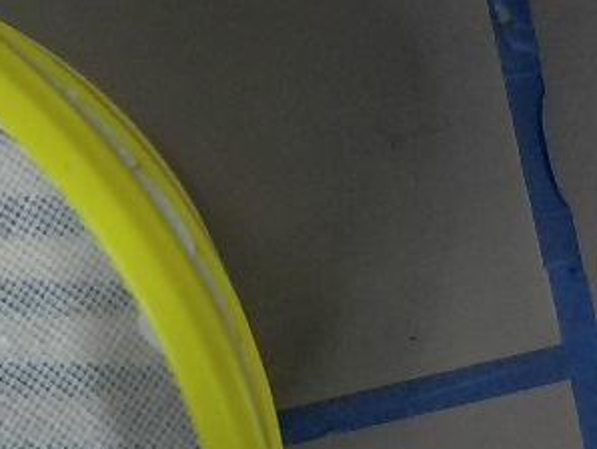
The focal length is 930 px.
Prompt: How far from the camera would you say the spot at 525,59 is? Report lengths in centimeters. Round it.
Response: Around 25 cm.

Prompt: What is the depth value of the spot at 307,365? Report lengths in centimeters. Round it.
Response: About 25 cm from the camera.

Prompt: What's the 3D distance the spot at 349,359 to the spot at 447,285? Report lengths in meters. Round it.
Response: My estimate is 0.03 m.

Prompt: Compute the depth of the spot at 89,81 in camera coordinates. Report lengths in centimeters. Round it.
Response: Roughly 23 cm.

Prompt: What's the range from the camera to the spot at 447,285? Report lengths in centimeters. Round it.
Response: Its depth is about 25 cm.

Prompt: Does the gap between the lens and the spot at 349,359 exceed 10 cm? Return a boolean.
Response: true

